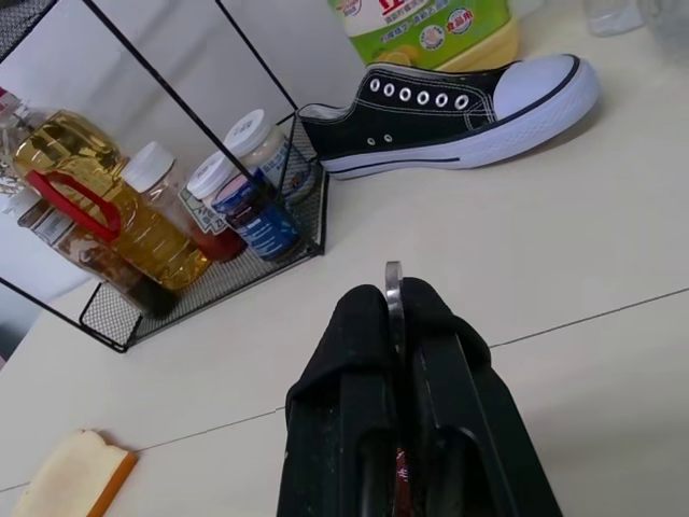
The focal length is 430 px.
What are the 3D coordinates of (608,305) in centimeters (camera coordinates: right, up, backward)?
(13.9, -2.4, -21.7)

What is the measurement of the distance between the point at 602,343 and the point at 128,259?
1.476ft

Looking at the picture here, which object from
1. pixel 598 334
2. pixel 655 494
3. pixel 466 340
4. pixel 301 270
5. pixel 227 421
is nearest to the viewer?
pixel 466 340

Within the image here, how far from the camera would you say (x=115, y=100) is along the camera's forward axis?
0.54 meters

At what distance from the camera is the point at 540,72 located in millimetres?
299

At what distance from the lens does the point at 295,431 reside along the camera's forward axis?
62 mm

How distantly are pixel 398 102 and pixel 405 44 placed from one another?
0.08m

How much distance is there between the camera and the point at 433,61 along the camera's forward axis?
40.9cm

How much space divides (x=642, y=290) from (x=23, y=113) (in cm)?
52.6

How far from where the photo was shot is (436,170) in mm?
377

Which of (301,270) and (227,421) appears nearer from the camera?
(227,421)

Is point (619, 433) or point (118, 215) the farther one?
point (118, 215)

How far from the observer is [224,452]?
0.997 ft

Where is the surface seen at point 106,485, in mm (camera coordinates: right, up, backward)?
(-184, -179, -334)

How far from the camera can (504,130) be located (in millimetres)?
309

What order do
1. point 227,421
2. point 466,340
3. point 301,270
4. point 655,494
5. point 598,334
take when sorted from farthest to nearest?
point 301,270, point 227,421, point 598,334, point 655,494, point 466,340

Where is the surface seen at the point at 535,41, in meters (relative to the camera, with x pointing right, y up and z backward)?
(0.197, 0.217, -0.420)

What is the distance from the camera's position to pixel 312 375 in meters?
0.07

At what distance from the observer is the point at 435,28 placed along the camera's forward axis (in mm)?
390

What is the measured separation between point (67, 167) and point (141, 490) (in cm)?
31.2

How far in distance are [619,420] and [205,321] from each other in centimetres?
36.7

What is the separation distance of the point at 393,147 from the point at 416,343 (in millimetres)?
340
